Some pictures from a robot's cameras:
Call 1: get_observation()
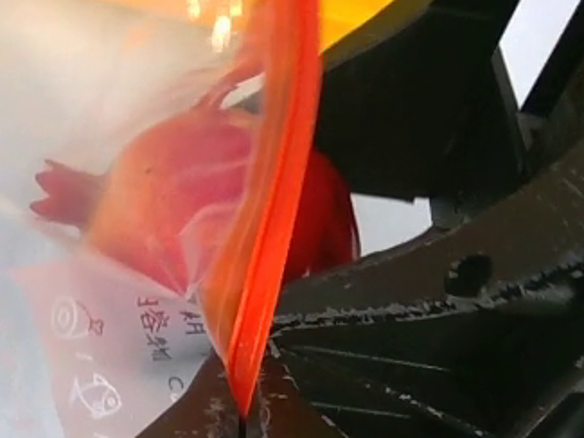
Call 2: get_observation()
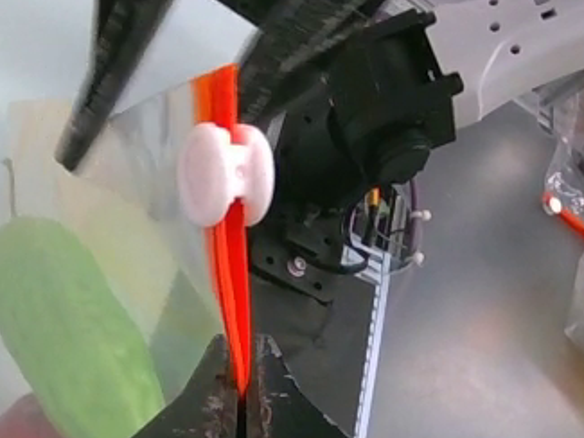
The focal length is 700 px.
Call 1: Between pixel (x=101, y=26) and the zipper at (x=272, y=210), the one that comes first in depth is the zipper at (x=272, y=210).
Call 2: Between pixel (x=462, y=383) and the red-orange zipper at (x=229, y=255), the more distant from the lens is pixel (x=462, y=383).
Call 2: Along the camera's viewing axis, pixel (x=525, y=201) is 70.1 centimetres out.
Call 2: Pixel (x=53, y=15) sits 49.8 centimetres from the camera.
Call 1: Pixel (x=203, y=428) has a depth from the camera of 9.2 centimetres.
